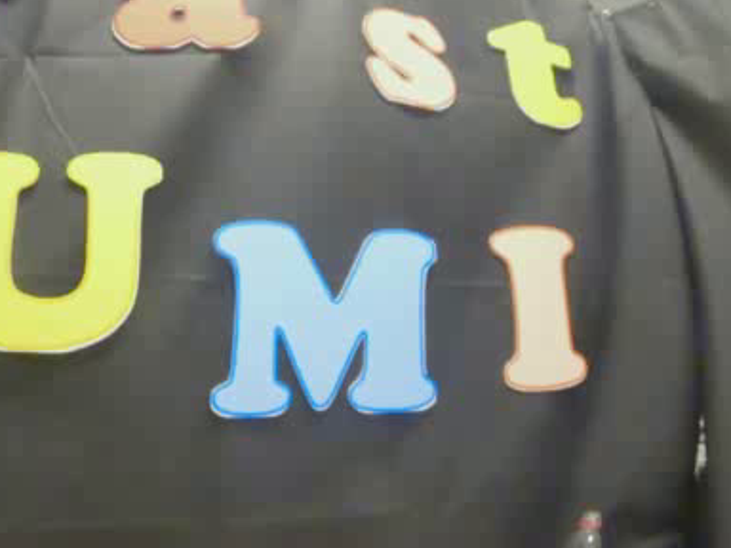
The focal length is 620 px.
Prompt: The point at column 208, row 242 — depth (mm)?
Response: around 849 mm

Prompt: Judging from the image, how far is the point at column 208, row 242 from the point at column 94, row 240 (mm)?
Response: around 164 mm

Prompt: dist the point at column 120, row 65 to the point at column 532, row 436 (mm)?
Response: around 980 mm

Prompt: how far apart the point at column 450, row 261 and the point at column 181, row 299
Give it in mm.
Response: around 447 mm

Prompt: how far away is the point at column 94, row 240 from the camera in this shot
Give it in mm.
Response: around 775 mm

Prompt: If you measured from the camera, would the point at column 450, row 261 or the point at column 181, row 299 be closer?
Response: the point at column 181, row 299

